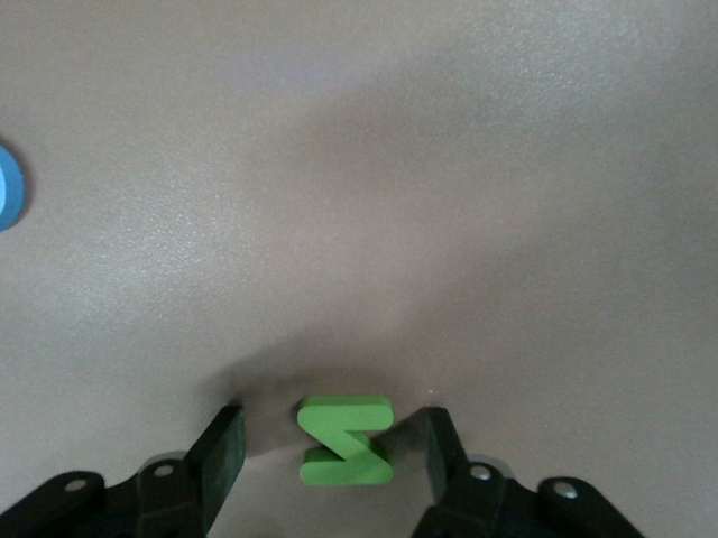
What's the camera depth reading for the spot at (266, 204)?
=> 13.7 centimeters
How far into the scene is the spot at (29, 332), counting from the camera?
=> 14.4 centimeters
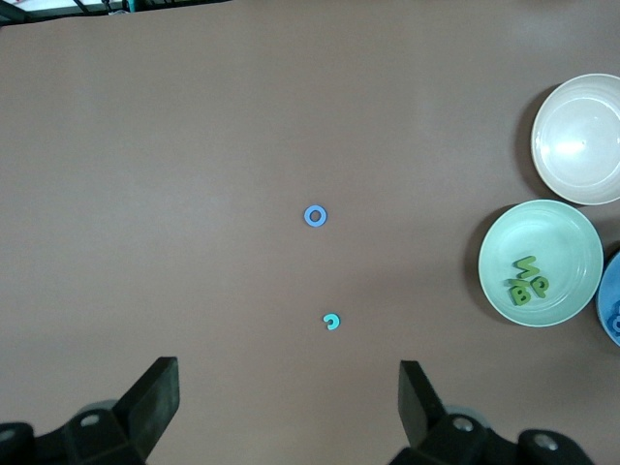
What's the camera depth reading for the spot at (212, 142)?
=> 57.2 centimeters
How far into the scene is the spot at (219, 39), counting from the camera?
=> 56.4 centimeters
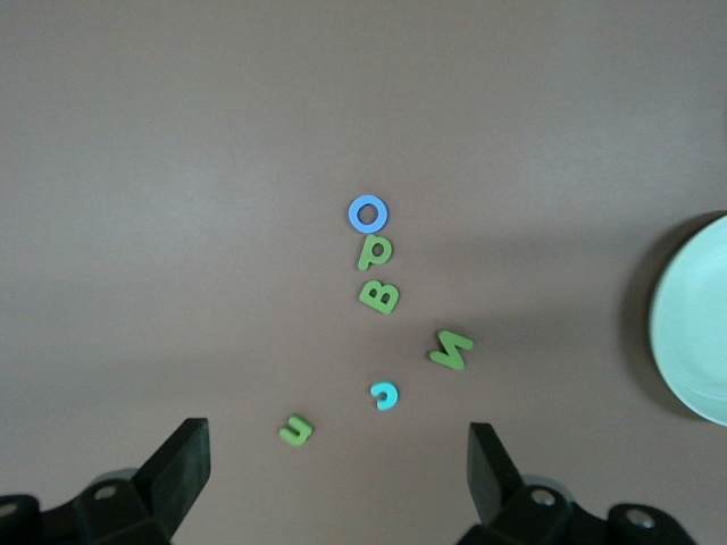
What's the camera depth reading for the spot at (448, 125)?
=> 37.9 centimeters
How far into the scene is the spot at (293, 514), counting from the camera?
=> 42.0 centimeters
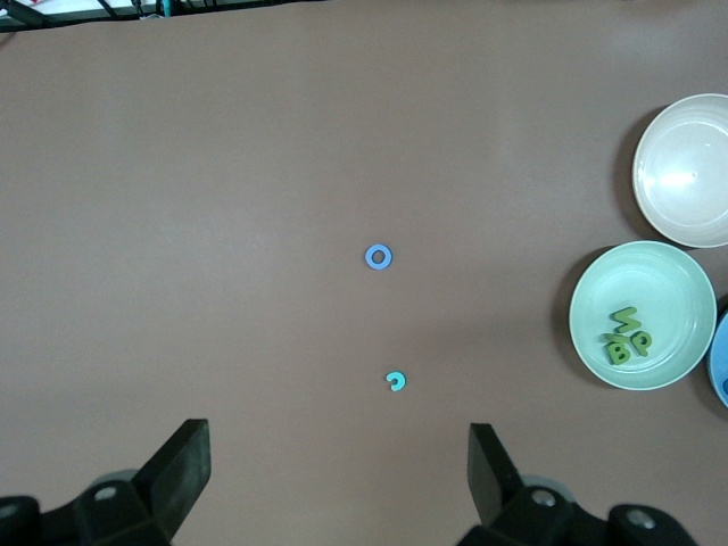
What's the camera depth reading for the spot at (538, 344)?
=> 59.9 centimeters
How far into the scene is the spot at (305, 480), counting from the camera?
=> 59.8 centimeters
